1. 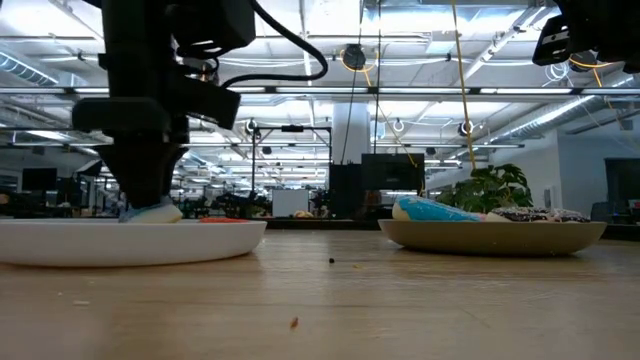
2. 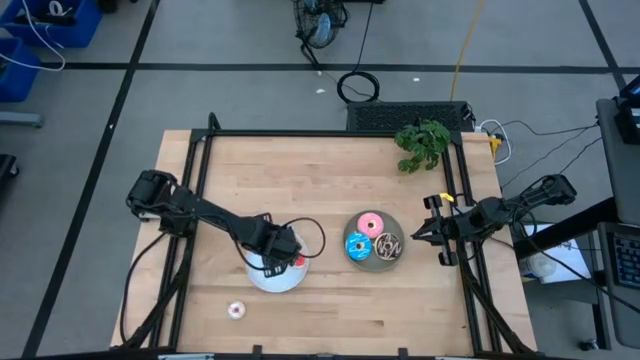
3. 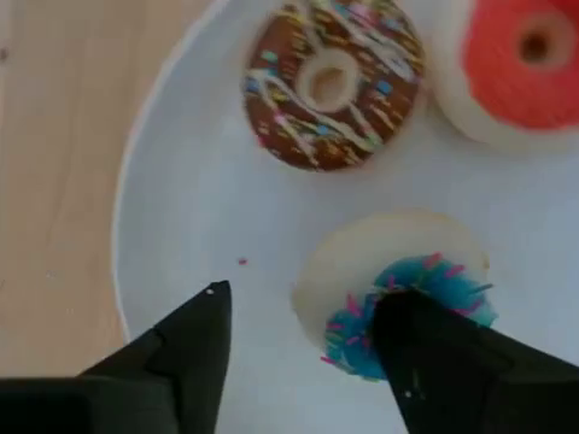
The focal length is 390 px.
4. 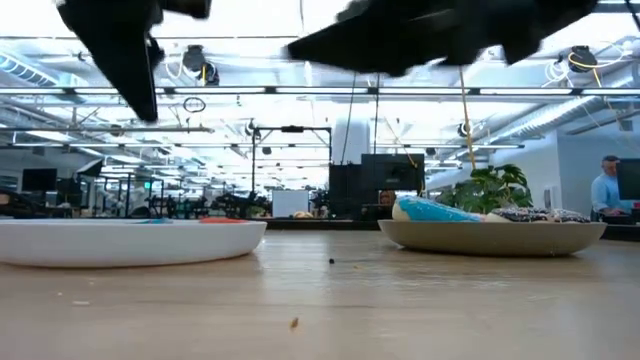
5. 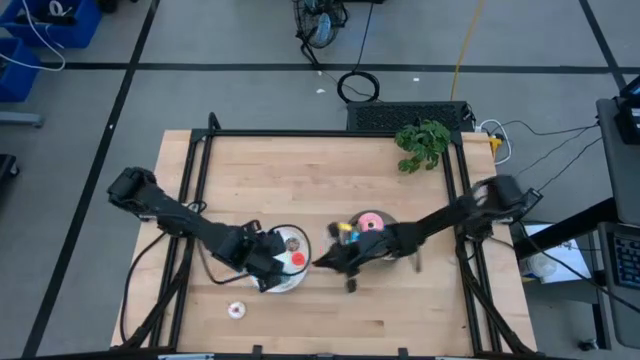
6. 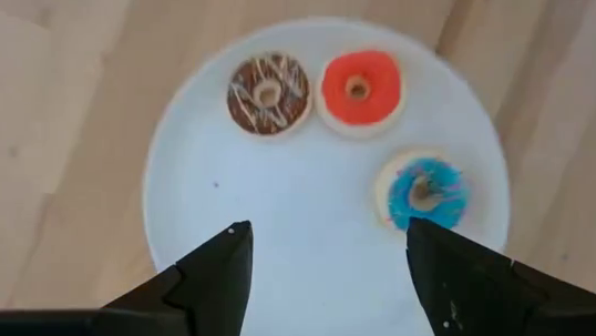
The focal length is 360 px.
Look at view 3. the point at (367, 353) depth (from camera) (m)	0.10
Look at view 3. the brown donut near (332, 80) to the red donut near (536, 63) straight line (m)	0.05
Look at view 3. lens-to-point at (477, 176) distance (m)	0.12
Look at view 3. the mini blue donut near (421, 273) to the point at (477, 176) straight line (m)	0.04
